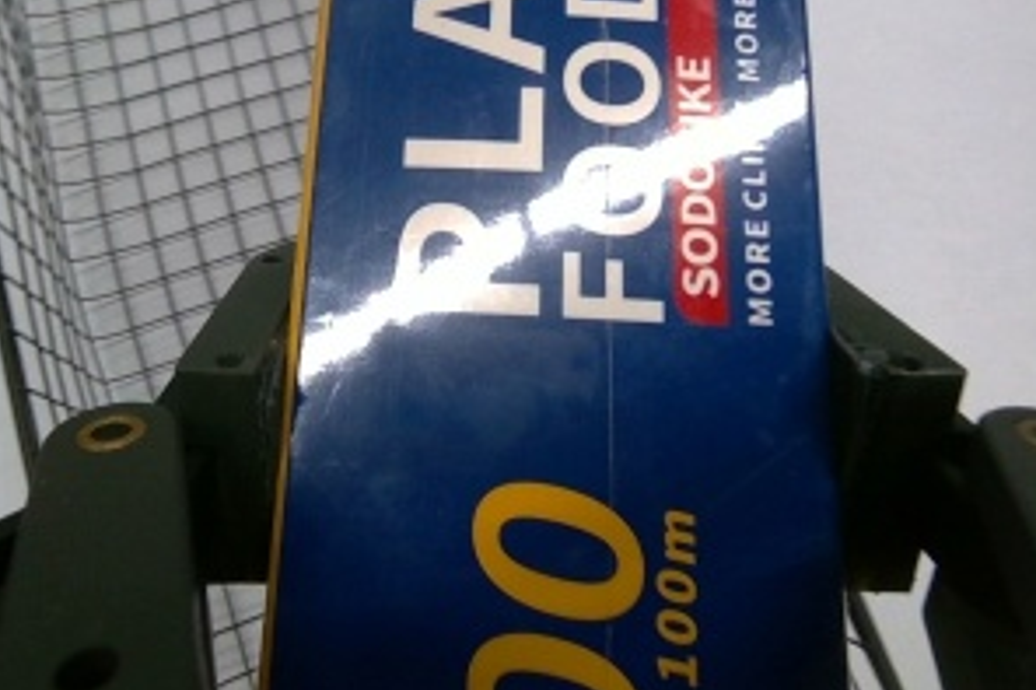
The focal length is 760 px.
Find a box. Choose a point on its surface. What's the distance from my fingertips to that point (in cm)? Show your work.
Where the fingertips would meet: pixel (519, 297), depth ≈ 11.2 cm
Box: pixel (558, 523), depth ≈ 7.1 cm
Forward = object depth - fingertip depth = 7.1 - 11.2 = -4.1 cm
Right of the fingertips ≈ 0.0 cm
Down from the fingertips ≈ 2.0 cm
Straight-line distance = √(forward² + right² + down²) = √((-4.1)² + 0.0² + 2.0²) = 4.6 cm
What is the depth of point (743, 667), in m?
0.067
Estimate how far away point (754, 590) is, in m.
0.068
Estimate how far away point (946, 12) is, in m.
0.287
